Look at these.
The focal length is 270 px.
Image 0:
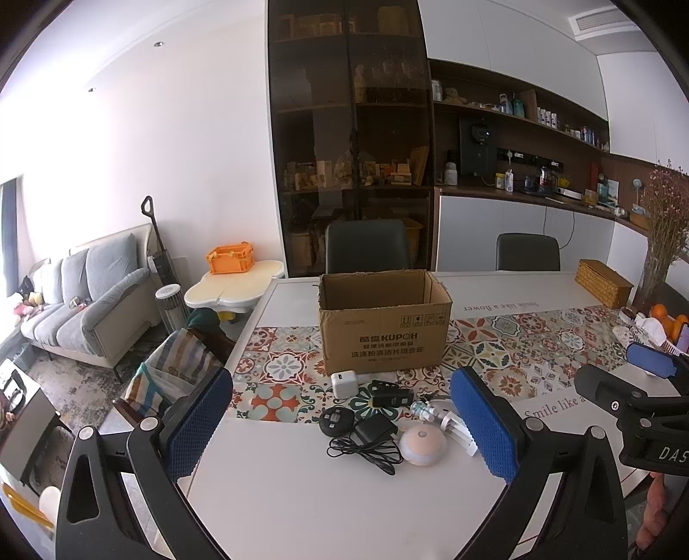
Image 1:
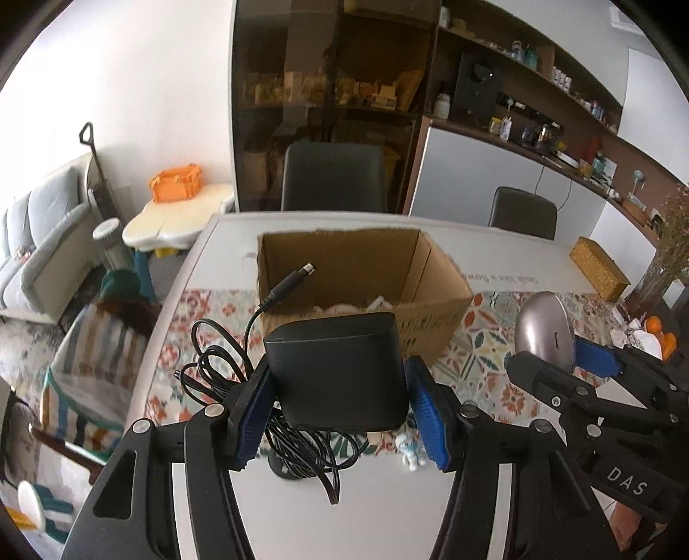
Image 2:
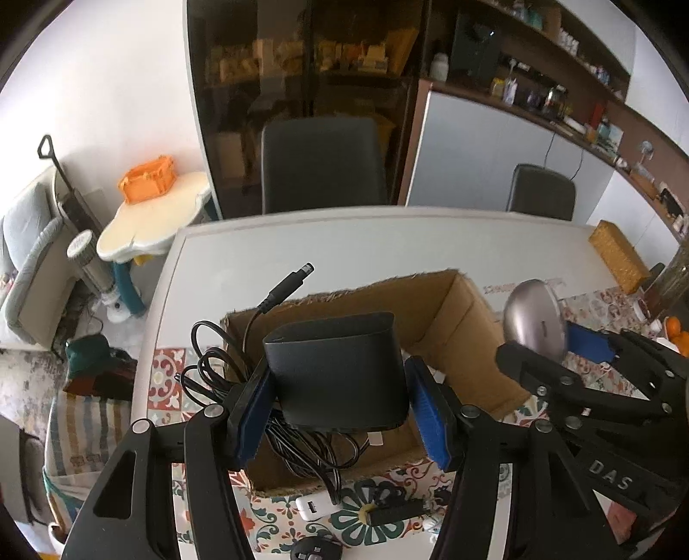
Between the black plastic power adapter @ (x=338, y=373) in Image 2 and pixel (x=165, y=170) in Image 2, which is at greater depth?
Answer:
Pixel (x=165, y=170) in Image 2.
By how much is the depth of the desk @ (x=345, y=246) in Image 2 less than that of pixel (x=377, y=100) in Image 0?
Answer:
63.8 centimeters.
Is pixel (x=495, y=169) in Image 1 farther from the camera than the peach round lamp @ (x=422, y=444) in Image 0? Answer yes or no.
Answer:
Yes.
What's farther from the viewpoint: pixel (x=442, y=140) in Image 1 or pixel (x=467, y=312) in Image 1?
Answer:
Pixel (x=442, y=140) in Image 1.
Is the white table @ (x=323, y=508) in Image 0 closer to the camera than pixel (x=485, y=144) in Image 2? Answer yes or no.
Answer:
Yes.
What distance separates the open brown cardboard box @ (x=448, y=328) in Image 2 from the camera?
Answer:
29.3 centimeters.
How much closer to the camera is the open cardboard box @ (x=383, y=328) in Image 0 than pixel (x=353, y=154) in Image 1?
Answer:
44.5 centimeters.
